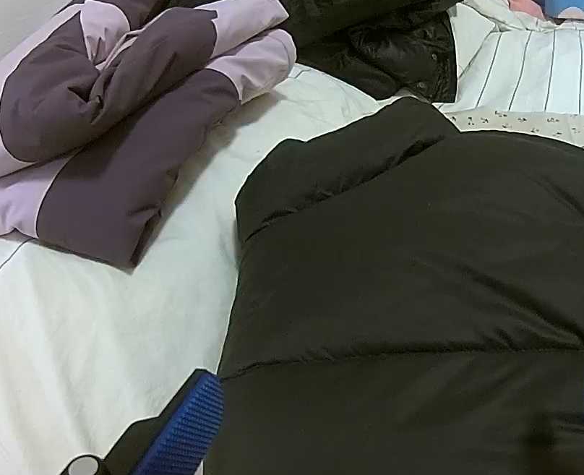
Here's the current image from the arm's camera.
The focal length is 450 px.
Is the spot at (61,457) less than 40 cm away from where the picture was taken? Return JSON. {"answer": true}
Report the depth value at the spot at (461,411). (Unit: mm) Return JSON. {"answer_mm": 136}
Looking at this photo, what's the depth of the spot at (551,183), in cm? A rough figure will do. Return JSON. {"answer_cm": 19}
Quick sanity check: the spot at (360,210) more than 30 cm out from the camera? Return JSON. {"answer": false}
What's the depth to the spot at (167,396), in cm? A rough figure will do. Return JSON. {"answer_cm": 25}
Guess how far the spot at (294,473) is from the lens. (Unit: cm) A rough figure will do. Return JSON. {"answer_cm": 14}
